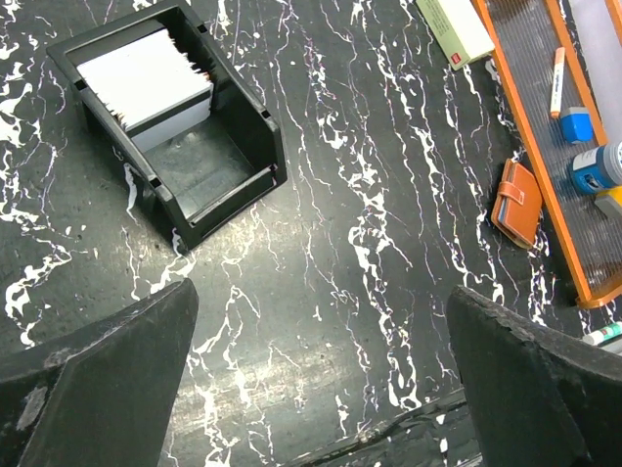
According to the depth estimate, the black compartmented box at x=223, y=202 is 0.382 metres from the camera.
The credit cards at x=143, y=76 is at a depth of 0.358 metres.
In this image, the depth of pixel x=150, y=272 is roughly 0.388 metres.
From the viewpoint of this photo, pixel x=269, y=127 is 0.374 metres away.
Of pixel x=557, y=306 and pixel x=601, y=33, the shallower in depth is pixel x=557, y=306.
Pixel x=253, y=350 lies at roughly 0.413 metres from the camera.
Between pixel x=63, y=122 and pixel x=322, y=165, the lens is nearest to pixel x=63, y=122.
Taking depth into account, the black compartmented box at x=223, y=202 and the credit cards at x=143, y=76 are 0.123 metres apart.
